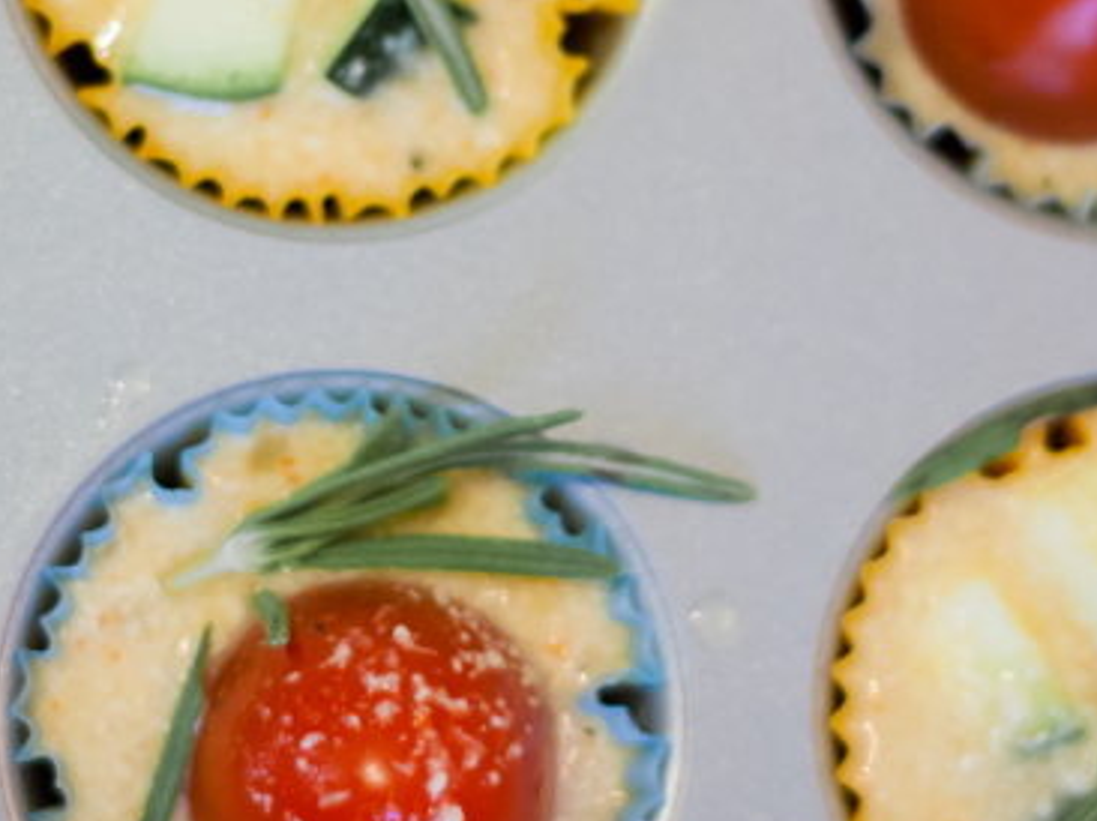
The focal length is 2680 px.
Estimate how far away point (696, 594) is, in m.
0.200
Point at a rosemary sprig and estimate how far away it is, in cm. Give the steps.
Pixel: (427, 483)
Edges: (169, 579), (744, 483)
Size in the image = sqrt((744 - 169)^2 + (579 - 483)^2) = 583 px
True size ≈ 4.1 cm
Distance from the camera = focal length * true size / size in the image = 2680 * 4.1 / 583 = 18.8 cm
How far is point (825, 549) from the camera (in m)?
0.200
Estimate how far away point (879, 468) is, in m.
0.201
